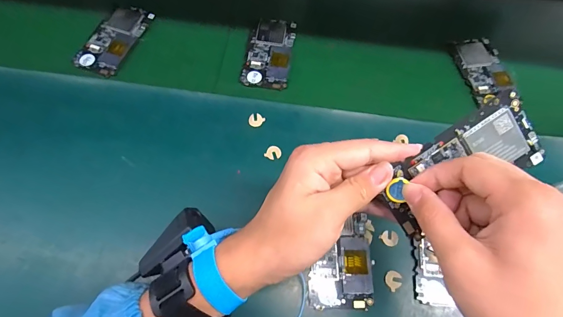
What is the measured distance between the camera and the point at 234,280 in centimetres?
24.1

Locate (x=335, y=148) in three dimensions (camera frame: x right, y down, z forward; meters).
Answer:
(0.040, -0.007, 0.242)

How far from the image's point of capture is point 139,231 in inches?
14.92

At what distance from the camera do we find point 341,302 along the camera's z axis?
1.119ft

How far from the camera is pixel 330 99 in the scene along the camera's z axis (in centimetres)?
52.7

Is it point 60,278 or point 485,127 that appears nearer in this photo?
point 485,127

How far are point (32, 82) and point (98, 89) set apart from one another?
73 mm

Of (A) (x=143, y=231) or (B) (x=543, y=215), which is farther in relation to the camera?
(A) (x=143, y=231)

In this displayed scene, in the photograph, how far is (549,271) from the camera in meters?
0.17

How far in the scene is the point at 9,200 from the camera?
14.95 inches

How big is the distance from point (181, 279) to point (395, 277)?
0.23 meters

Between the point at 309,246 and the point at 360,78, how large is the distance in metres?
0.36

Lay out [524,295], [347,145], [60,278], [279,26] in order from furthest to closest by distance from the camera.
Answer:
[279,26] > [60,278] > [347,145] > [524,295]

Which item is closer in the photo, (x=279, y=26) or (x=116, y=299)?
(x=116, y=299)

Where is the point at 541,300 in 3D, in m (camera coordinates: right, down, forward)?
(0.134, 0.073, 0.171)

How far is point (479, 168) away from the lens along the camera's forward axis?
8.27 inches

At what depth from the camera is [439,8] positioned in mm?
654

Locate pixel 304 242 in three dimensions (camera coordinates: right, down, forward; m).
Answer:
(0.016, 0.058, 0.228)

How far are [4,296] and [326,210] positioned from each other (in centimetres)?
34.5

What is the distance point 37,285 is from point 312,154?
32.0 centimetres

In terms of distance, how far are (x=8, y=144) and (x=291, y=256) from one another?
37.7 cm

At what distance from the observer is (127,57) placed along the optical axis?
0.47 metres

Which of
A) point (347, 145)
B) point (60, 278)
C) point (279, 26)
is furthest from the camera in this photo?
point (279, 26)
